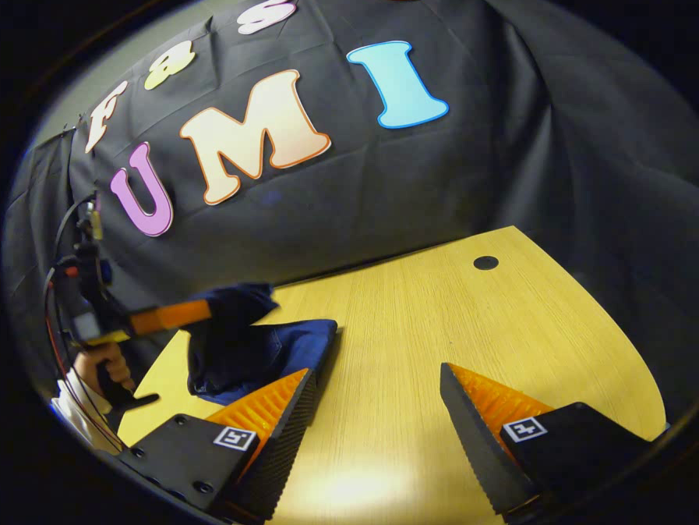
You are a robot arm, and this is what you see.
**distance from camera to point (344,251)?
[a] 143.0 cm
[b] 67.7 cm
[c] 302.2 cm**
b

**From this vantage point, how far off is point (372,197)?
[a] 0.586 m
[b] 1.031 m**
a

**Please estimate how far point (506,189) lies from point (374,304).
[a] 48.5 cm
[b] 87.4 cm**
a

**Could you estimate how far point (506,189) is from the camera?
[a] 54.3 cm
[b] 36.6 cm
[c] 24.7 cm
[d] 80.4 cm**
a

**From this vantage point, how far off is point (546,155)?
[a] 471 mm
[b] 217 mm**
a

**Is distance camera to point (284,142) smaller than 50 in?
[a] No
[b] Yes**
b

